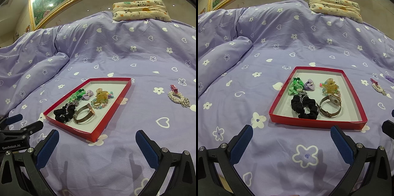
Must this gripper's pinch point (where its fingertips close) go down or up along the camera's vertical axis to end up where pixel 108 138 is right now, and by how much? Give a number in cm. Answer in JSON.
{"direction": "down", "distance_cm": 3.4}

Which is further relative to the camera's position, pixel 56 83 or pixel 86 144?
pixel 56 83

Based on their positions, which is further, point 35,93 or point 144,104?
point 35,93

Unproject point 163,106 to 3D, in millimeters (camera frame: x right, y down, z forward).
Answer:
(183, 22, 211)

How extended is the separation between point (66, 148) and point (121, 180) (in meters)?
0.122

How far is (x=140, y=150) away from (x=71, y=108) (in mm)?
217

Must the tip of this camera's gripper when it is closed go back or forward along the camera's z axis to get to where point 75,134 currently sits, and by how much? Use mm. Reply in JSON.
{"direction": "forward", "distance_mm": 63}

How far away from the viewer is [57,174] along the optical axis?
109 millimetres

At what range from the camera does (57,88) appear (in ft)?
1.634

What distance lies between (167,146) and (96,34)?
2.379 ft

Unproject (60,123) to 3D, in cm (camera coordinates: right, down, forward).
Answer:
(-8.8, 6.0, 20.2)

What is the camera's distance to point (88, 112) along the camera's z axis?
0.880 feet

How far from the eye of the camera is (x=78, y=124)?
0.227 metres

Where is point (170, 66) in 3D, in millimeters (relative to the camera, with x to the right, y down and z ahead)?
(401, -180, 379)

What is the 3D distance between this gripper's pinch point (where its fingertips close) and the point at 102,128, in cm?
6.1

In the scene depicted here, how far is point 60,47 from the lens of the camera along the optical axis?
2.626 ft

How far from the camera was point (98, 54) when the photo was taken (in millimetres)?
614

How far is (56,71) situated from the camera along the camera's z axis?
2.368 feet

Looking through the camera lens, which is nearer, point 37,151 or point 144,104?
point 37,151

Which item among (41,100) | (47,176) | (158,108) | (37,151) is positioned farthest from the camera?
(41,100)

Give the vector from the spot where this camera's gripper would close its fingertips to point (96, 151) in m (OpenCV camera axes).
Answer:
(-0.002, 0.048, 0.014)

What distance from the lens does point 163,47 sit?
0.408 meters

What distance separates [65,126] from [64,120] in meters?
0.044

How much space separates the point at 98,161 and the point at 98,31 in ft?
2.375

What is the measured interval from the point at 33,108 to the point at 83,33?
25.21 inches

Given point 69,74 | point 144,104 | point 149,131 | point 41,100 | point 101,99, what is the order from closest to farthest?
point 149,131 → point 144,104 → point 101,99 → point 41,100 → point 69,74

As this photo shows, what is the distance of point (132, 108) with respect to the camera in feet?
0.777
